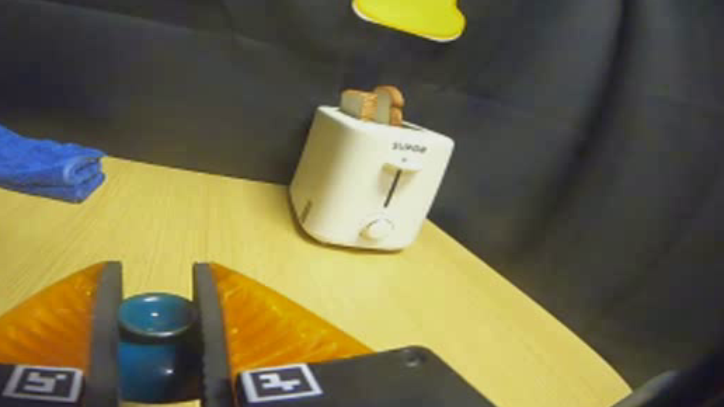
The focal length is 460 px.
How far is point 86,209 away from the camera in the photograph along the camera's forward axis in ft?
1.356

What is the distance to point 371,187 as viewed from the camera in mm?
468

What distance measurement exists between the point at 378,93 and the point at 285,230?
215 mm

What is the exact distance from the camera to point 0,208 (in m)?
0.338

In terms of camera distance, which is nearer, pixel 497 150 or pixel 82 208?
pixel 82 208

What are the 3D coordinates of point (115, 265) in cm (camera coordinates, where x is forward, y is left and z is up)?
(12.9, 7.7, -2.6)

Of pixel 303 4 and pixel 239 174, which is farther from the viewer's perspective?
pixel 239 174

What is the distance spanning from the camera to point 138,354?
0.104 meters

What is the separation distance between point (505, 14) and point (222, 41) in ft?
1.541

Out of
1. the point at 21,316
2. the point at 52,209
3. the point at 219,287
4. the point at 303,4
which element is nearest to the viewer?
the point at 21,316

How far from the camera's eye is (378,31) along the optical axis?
617 millimetres

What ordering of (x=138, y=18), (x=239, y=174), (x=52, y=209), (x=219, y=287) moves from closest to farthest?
(x=219, y=287), (x=52, y=209), (x=138, y=18), (x=239, y=174)

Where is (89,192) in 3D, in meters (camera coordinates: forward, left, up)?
(0.452, 0.315, 0.005)

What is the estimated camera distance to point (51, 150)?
0.488m

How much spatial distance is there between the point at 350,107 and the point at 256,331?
47.9 cm

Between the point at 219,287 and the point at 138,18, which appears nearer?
the point at 219,287

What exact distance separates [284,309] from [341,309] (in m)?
0.277

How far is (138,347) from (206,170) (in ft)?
1.927

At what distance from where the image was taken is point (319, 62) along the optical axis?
615 millimetres

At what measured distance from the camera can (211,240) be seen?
45.0 cm

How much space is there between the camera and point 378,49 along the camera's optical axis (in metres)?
0.631

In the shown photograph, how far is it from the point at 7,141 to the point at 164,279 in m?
0.388

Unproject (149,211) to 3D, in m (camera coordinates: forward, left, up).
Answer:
(0.470, 0.239, -0.015)
